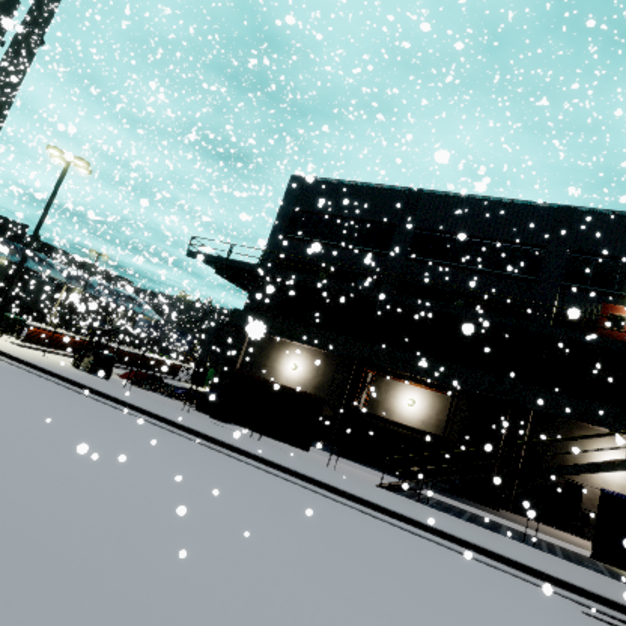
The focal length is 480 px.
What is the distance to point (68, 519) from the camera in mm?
6597

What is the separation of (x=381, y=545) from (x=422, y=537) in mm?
2280

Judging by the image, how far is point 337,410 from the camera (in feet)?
84.9

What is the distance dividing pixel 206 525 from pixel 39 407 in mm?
7503

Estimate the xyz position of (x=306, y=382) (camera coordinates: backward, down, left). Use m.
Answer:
(-27.01, 3.86, 0.30)

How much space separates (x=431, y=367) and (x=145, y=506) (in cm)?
1735

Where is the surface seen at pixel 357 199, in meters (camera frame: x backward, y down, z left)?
(-28.87, -6.92, -2.76)

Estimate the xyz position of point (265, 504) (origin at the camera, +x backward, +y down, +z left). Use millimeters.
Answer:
(-10405, 4038, 970)

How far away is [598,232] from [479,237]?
5.83m

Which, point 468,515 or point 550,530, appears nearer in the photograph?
point 468,515

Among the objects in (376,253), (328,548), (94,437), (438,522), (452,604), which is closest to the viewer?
(452,604)

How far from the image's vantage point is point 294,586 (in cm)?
671

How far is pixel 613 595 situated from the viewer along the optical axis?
430 inches

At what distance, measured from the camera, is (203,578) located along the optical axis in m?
6.11

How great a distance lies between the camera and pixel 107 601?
16.3ft

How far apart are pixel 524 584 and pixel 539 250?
1768 cm

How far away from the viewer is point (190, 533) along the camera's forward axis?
7458mm

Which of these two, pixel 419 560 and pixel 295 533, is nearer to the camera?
pixel 295 533

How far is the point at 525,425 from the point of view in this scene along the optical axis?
72.0 ft

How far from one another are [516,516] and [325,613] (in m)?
17.4

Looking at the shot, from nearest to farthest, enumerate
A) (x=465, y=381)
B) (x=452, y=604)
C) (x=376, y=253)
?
(x=452, y=604)
(x=465, y=381)
(x=376, y=253)

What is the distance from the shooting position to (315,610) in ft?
20.3

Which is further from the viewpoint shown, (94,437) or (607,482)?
(607,482)
